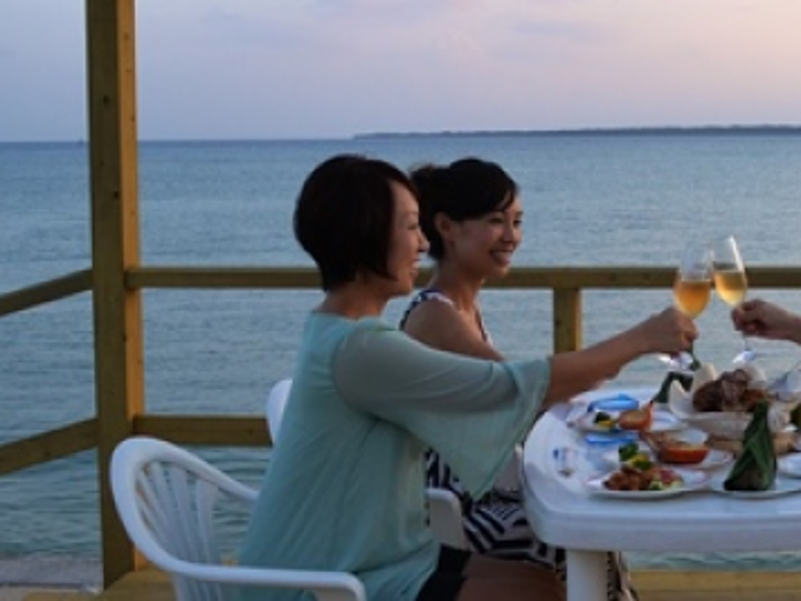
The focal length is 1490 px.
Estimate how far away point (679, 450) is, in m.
2.60
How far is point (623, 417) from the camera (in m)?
2.92
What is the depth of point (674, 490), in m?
2.39
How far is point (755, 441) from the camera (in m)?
2.37
